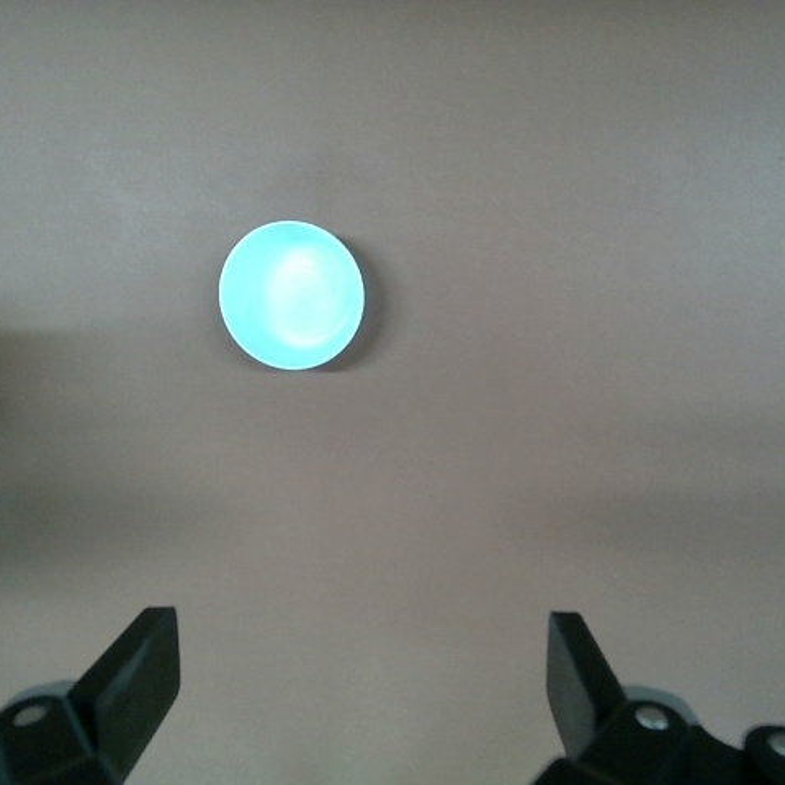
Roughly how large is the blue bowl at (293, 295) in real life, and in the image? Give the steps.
Actual span: about 12.3 cm
Edges: (291, 221), (291, 370)
Span in the image = 370 - 221 = 149 px
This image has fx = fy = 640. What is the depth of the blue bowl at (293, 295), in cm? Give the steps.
Distance from the camera = focal length * actual span / span in the image = 640 * 12.3 / 149 = 52.8 cm
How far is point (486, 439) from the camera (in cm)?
56.9
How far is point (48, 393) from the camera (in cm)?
58.5
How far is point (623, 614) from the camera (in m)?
0.59
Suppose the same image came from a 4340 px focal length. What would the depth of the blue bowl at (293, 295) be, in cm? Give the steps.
Distance from the camera = focal length * actual span / span in the image = 4340 * 12.3 / 149 = 358.3 cm
